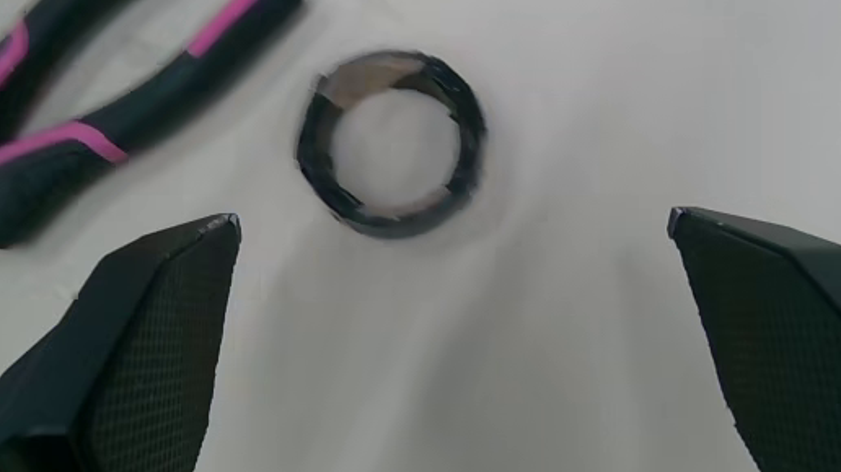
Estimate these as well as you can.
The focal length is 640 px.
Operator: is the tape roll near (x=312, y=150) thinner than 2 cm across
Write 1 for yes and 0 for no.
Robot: 0
